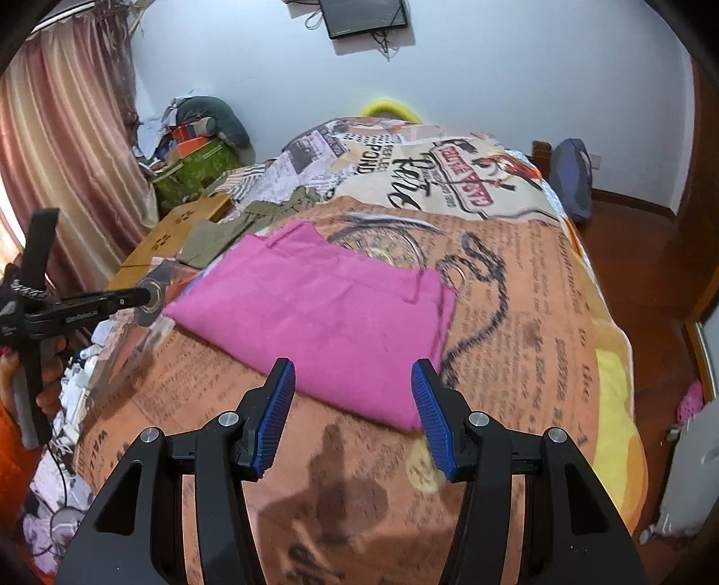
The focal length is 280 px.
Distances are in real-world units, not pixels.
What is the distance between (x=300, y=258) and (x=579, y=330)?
0.30 meters

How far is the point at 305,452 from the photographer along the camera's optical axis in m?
0.14

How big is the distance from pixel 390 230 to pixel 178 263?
1.416ft

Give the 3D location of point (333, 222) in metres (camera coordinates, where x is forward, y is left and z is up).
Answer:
(0.365, 0.024, 0.104)

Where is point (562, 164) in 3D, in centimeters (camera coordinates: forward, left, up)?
(98.5, -107.6, 68.5)

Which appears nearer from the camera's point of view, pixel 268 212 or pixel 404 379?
pixel 404 379

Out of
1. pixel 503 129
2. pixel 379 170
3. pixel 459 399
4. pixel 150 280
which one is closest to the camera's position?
pixel 459 399

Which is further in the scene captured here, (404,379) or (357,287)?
(357,287)

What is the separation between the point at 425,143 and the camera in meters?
0.58

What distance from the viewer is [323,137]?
2.223 feet

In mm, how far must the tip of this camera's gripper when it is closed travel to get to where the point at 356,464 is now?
61

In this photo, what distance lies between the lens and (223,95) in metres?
1.30

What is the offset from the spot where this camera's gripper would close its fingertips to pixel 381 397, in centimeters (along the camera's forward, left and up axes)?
(4.1, -1.9, -2.7)

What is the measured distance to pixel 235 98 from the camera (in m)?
1.32

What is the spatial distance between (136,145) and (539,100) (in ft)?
8.27

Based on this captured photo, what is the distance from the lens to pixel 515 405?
17.4 centimetres

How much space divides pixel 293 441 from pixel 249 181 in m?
1.07

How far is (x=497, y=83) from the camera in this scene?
938mm

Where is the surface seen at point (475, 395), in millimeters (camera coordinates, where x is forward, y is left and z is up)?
(190, -95, -74)

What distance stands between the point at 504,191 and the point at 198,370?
0.48m

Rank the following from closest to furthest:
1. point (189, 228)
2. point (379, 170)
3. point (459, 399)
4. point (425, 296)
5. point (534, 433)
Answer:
point (459, 399) → point (534, 433) → point (425, 296) → point (379, 170) → point (189, 228)

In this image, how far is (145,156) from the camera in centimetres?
131.3

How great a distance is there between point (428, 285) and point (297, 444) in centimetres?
17.8

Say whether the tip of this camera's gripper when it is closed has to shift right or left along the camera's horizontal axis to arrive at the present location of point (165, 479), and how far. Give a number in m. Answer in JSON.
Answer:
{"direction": "left", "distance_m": 0.052}

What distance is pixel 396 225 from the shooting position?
343mm

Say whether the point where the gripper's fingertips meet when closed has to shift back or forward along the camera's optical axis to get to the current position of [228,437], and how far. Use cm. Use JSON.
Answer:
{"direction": "back", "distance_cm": 6.2}

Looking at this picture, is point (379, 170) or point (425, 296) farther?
point (379, 170)
